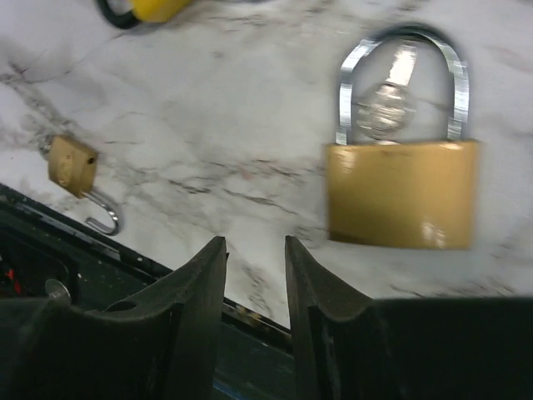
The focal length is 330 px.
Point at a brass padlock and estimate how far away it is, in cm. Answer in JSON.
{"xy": [398, 195], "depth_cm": 15.0}
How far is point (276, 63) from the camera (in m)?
0.169
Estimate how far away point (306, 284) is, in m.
0.090
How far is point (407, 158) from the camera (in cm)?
14.5
